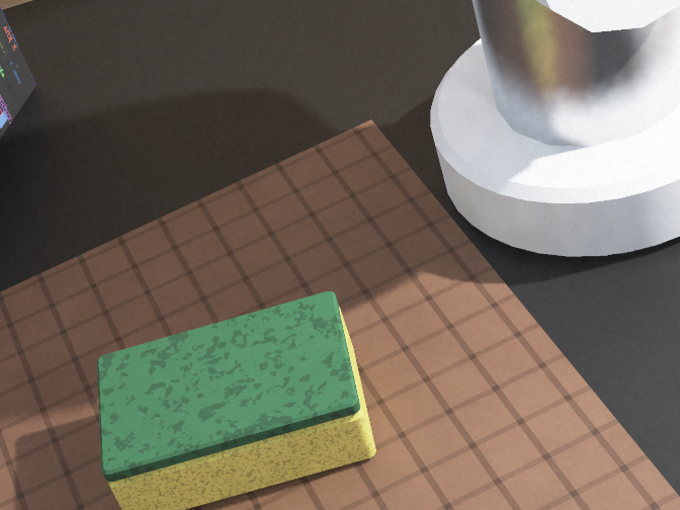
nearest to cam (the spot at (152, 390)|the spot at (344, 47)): the spot at (152, 390)
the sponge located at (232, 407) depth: 21.5 inches
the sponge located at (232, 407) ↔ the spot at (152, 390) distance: 1.3 inches
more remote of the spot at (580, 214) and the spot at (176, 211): the spot at (176, 211)
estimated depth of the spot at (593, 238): 23.2 inches
